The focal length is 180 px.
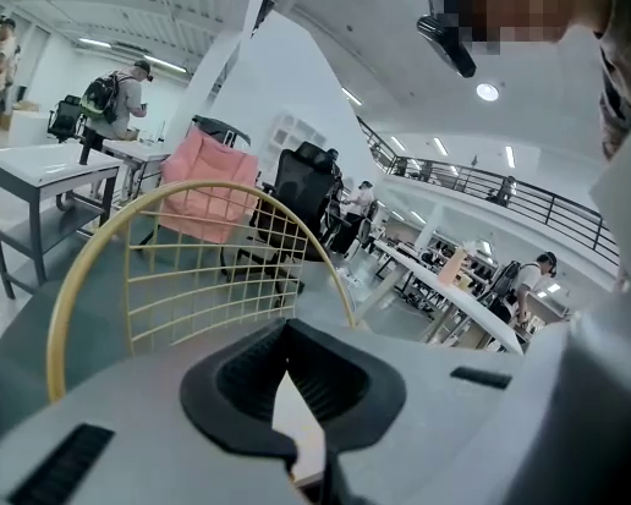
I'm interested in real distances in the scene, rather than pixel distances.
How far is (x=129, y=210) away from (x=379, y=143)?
764.3cm

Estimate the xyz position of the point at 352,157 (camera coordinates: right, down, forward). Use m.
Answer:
(0.902, -2.136, 3.853)

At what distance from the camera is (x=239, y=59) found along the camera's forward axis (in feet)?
6.151

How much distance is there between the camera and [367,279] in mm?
3339

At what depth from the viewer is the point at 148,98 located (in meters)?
2.508

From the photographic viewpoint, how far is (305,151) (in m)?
1.366

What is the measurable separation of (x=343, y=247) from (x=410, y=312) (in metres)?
1.762

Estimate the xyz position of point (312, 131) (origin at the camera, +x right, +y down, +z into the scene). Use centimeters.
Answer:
(0.4, -226.4, 302.3)

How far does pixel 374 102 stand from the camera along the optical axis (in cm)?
653.3

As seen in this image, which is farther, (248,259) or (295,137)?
(295,137)

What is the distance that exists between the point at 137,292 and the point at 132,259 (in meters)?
0.268

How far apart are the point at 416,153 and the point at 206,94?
8974mm

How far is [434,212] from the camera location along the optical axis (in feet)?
16.195

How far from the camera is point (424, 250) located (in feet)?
16.796

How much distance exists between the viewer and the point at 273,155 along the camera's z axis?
292.0 centimetres

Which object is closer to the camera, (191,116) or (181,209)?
(181,209)

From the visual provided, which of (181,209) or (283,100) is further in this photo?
(283,100)
